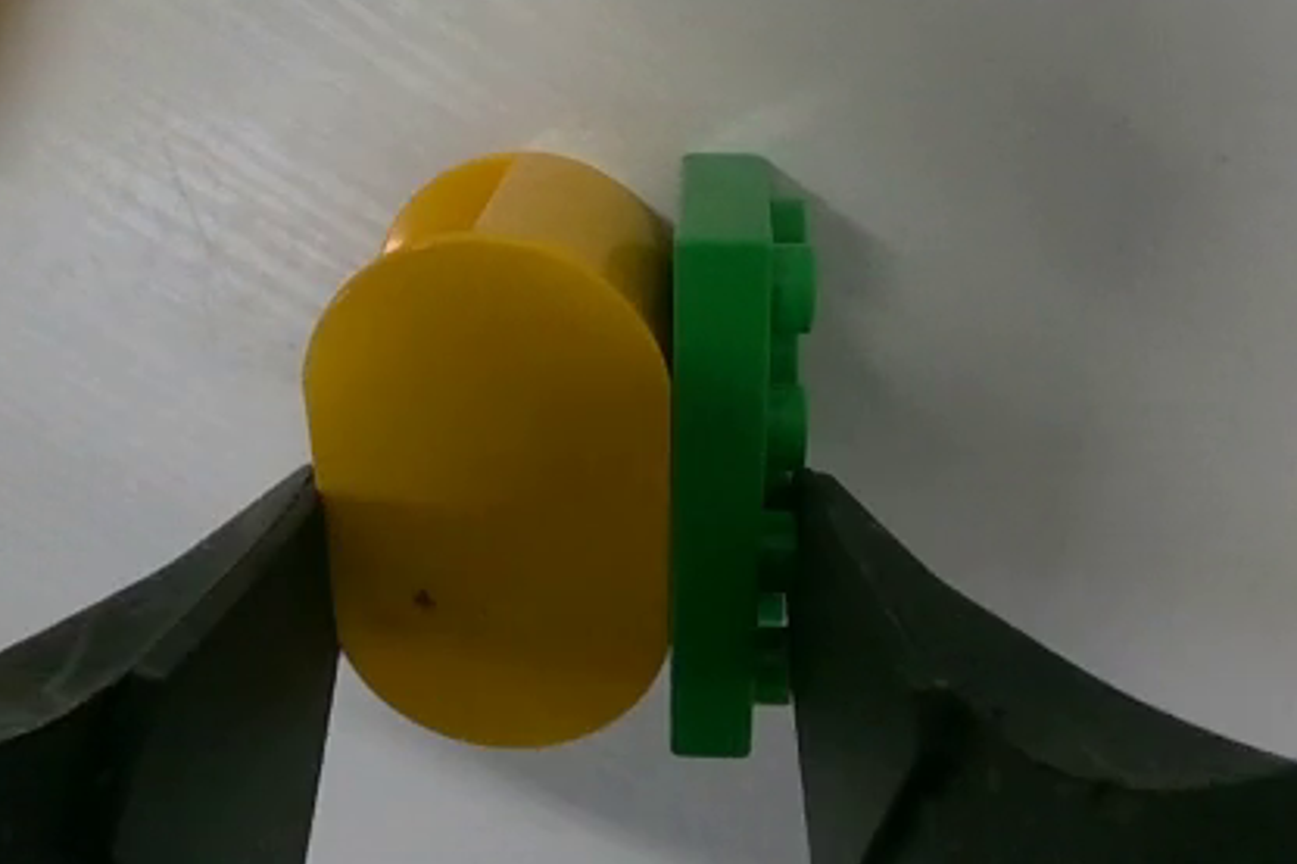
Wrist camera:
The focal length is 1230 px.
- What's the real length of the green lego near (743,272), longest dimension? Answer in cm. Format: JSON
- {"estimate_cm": 6.8}
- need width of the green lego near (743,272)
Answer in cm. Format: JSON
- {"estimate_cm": 1.4}
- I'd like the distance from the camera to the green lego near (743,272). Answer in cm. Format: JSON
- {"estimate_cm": 11.8}
